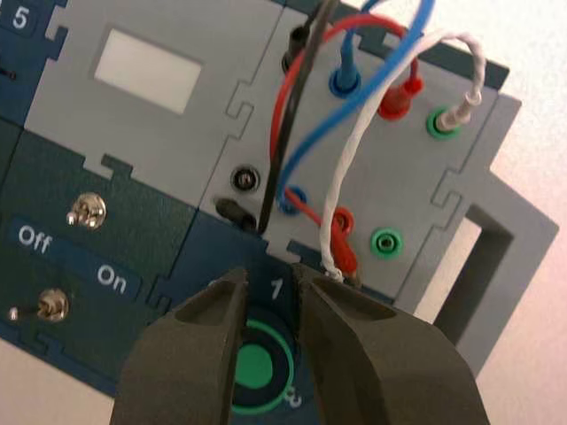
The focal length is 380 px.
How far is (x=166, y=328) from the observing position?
0.267 ft

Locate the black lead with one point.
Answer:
[287, 134]

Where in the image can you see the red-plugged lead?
(281, 107)

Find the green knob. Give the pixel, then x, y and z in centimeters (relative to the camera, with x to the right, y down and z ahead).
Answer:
(253, 367), at (-1.3, 6.6, 15.9)

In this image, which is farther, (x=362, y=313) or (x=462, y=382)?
(x=362, y=313)

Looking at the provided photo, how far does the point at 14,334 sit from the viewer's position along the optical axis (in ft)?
0.611

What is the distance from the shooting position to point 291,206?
0.566 ft

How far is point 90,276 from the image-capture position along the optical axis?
18.1 cm

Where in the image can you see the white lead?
(353, 146)

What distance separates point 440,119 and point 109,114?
15.0cm

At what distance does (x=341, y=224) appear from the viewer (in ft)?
0.563

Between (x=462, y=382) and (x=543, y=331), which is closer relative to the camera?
(x=462, y=382)

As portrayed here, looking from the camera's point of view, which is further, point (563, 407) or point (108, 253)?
point (563, 407)

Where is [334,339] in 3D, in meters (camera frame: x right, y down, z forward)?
(0.012, 0.032, 0.095)

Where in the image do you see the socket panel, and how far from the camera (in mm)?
(427, 169), 170 mm

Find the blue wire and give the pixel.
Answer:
(353, 102)

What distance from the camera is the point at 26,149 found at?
0.178m

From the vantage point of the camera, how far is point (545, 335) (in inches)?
10.30

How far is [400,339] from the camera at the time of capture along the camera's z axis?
82mm

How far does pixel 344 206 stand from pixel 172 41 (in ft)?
0.364

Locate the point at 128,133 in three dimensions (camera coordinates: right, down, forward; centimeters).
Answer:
(-7.5, -3.8, 17.5)

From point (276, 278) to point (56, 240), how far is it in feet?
0.371

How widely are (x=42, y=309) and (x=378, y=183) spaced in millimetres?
172
